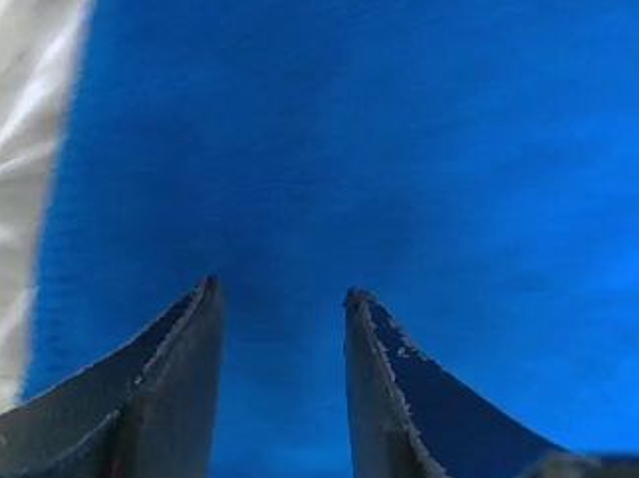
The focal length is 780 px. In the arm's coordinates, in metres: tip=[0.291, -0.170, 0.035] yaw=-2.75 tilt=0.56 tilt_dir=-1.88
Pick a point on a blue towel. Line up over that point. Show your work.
Blue towel: pixel (538, 36)
Where the gripper would land: (253, 257)
Offset right in the image ≈ 0.063 m
Offset up in the image ≈ 0.042 m
Image right, in the arm's axes = (cos(yaw), sin(yaw)) = (cos(-2.75), sin(-2.75)) = (-0.924, -0.382)
Image up, in the arm's axes = (-sin(yaw), cos(yaw)) = (0.382, -0.924)
Move = offset right × image right + offset up × image up = 0.063 × (-0.924, -0.382) + 0.042 × (0.382, -0.924) = (-0.042, -0.063) m
New position = tip + move = (0.291, -0.170) + (-0.042, -0.063) = (0.249, -0.233) m
Length of the move = √((-0.042)² + (-0.063)²) = 0.076 m
Lined up already (within 0.02 m)? 0.076 ≥ 0.02, so no
